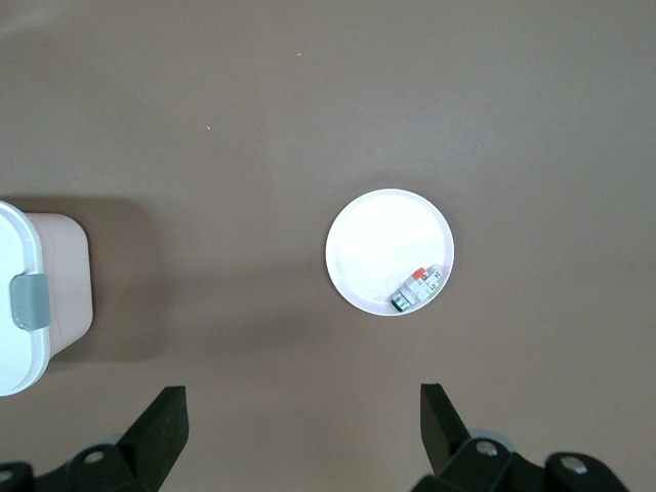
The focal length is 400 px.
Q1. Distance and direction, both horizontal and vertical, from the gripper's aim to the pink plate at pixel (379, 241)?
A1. 8.8 centimetres right, 2.0 centimetres up.

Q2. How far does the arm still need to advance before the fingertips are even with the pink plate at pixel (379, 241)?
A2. 42.7 centimetres.

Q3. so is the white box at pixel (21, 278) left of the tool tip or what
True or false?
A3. True.

